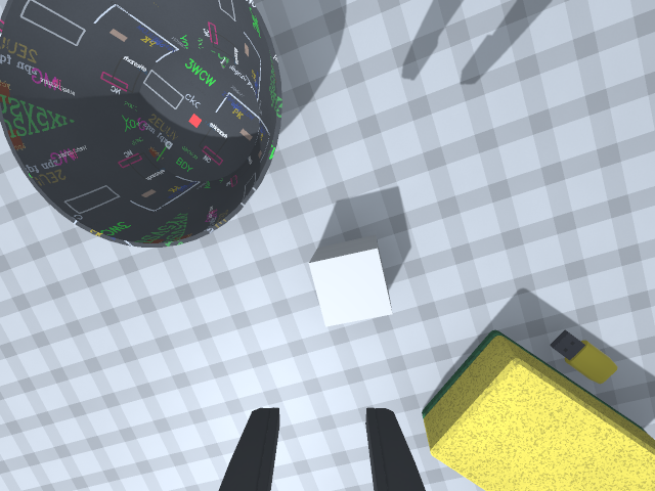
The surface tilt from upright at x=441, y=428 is 1 deg.
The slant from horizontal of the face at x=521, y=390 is 0 deg.
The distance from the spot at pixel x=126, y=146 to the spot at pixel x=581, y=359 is 27.2 centimeters.
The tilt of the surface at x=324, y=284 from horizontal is 0 deg.
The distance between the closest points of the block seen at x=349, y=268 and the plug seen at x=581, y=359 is 9.6 centimeters.
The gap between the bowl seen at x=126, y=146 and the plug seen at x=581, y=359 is 18.2 centimeters.
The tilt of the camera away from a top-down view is 14 deg.
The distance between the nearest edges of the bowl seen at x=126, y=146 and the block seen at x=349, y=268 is 4.3 centimeters.
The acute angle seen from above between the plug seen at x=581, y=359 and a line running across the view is 36 deg.
